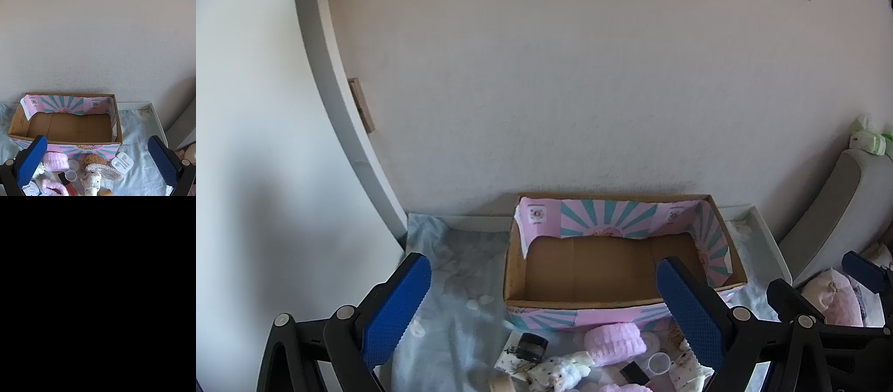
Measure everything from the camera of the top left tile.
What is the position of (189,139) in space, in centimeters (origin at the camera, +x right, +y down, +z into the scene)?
(47.9, 21.8, 46.5)

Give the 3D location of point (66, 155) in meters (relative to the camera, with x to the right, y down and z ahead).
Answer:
(-0.090, 0.164, 0.305)

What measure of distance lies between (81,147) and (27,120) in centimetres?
23.5

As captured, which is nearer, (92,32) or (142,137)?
(92,32)

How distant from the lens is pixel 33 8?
0.676 ft

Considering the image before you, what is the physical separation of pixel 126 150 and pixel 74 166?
17.2 cm

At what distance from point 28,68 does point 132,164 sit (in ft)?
1.42

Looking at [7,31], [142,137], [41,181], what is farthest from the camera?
[142,137]

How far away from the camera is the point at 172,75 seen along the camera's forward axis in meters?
0.40

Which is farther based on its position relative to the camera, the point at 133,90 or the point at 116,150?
the point at 133,90

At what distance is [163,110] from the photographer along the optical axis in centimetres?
52.8

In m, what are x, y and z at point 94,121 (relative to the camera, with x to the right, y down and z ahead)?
(-0.012, 0.085, 0.421)

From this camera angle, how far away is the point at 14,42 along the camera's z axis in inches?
9.92

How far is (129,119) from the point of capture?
1.438 feet

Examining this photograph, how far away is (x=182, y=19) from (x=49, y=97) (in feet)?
1.72

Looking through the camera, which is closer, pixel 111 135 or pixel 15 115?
pixel 15 115

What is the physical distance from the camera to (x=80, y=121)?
0.42m

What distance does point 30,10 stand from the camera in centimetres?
20.7

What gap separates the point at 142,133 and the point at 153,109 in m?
0.11

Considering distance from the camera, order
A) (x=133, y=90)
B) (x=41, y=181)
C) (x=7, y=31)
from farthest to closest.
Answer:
(x=133, y=90), (x=41, y=181), (x=7, y=31)

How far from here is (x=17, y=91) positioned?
363 millimetres

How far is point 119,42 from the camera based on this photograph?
30.7cm

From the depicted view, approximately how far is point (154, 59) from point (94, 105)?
26.4 centimetres
